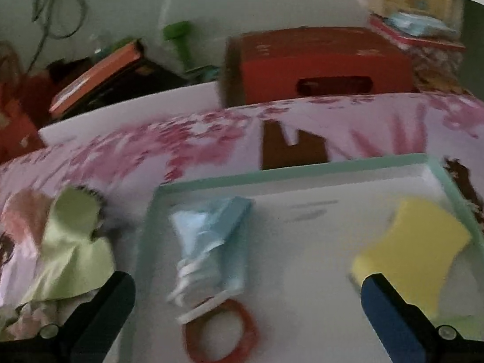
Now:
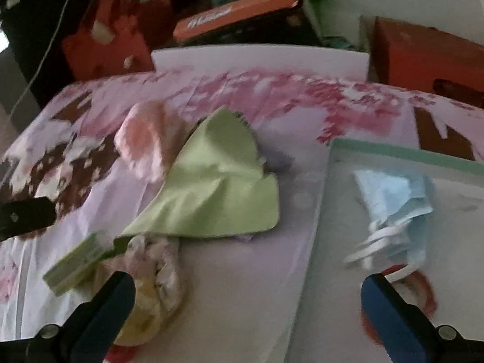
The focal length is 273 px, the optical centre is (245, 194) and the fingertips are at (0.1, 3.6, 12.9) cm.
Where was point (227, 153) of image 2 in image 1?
[69, 226]
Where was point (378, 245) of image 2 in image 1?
[184, 283]
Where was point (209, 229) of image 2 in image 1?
[72, 290]
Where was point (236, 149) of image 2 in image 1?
[76, 221]
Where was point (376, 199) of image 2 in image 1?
[186, 238]
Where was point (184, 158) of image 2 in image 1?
[46, 236]
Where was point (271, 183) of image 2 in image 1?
[102, 245]
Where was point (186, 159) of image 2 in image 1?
[46, 237]
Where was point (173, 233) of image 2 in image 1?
[47, 298]
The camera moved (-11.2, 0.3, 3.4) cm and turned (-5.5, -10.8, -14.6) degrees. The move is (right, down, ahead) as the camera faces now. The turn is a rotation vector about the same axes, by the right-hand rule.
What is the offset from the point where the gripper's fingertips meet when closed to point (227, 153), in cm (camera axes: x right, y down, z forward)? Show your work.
In image 1: (69, 226)
Lens distortion: too large to triangulate
Depth by eye ≈ 21.6 cm
Right of the camera = (x - centre x) * depth / focal length = (227 - 245) * 21.6 / 273 = -1.4 cm
Down from the camera = (y - centre y) * depth / focal length = (153 - 194) * 21.6 / 273 = -3.2 cm
Offset = (right, down, depth) - fingertips = (-1.4, -3.2, 21.6) - (0.1, 3.6, 12.9) = (-1.5, -6.8, 8.7) cm
Between the fingers? no
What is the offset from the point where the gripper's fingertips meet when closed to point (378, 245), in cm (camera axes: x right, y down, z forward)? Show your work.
In image 1: (184, 283)
Lens distortion: too large to triangulate
Depth by eye ≈ 16.8 cm
Right of the camera ≈ 9.1 cm
Down from the camera ≈ 3.5 cm
Offset = (right, down, depth) - fingertips = (9.1, 3.5, 16.8) - (0.1, 3.6, 12.9) = (9.0, -0.1, 3.9) cm
Between the fingers? no
